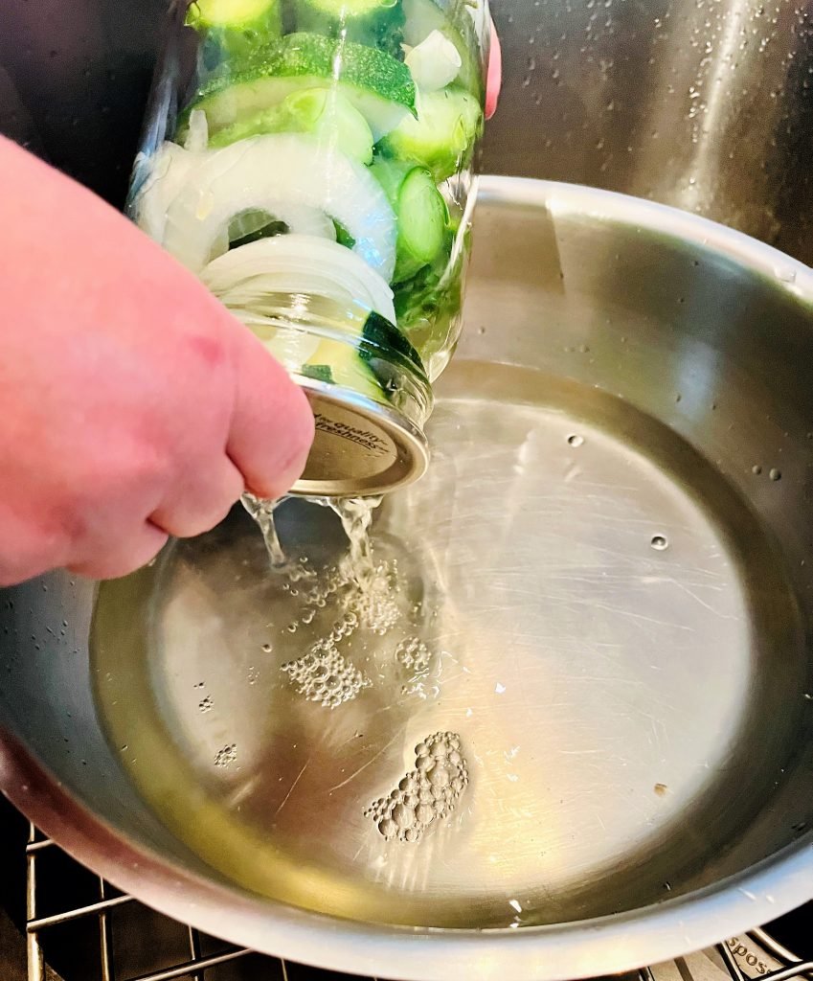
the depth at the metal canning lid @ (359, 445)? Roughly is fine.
437 millimeters.

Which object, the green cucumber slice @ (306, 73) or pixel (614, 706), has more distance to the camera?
Pixel (614, 706).

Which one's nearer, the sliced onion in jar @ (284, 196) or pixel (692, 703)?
The sliced onion in jar @ (284, 196).

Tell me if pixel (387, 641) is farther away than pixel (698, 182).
No.

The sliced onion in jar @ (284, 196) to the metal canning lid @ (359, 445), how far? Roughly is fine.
97 millimeters.

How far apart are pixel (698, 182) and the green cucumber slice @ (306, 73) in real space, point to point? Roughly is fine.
297 millimeters.

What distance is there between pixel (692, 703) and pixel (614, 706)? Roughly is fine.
30 millimeters.

